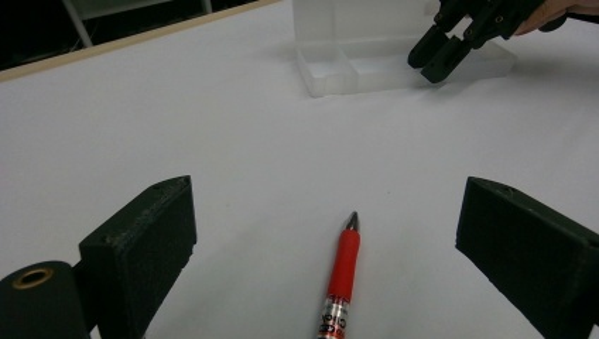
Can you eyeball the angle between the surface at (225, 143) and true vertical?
90 degrees
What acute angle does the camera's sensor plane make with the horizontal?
45 degrees
